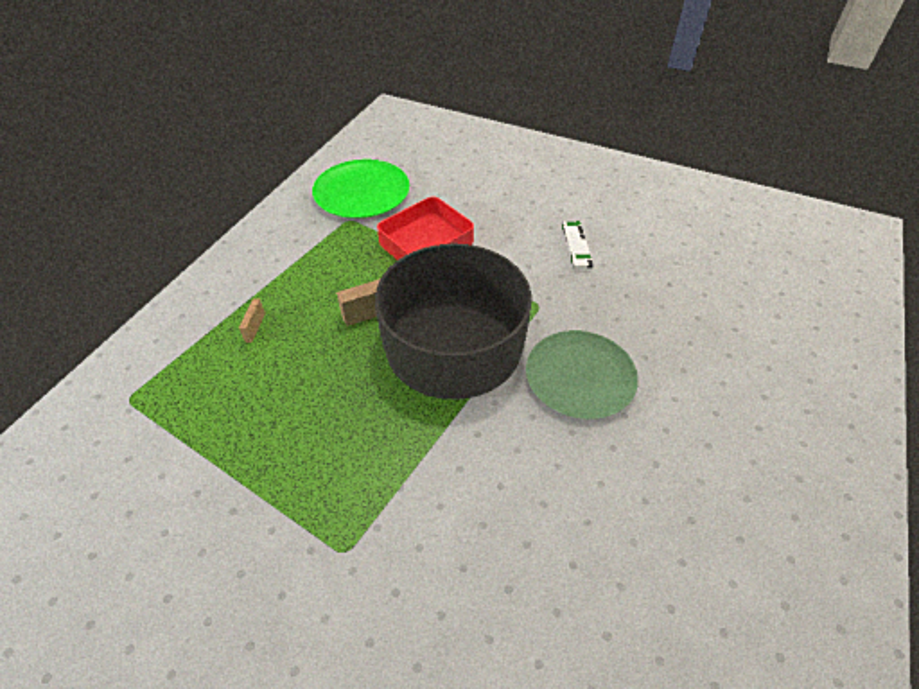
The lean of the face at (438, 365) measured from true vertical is 0 deg.
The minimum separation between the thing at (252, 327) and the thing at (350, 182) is 9 in.
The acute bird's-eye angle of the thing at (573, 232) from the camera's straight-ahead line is 3 deg.
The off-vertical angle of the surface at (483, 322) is 90 deg.
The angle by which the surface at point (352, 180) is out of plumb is 89 deg.
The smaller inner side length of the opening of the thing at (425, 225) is 4 in.
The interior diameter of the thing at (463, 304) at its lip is 7 in.
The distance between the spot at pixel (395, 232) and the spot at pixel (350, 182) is 6 in.
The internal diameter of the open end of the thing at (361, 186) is 6 in.
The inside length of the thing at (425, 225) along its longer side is 5 in.
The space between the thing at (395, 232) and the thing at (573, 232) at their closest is 6 in.
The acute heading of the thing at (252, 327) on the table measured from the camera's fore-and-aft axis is 7 deg.
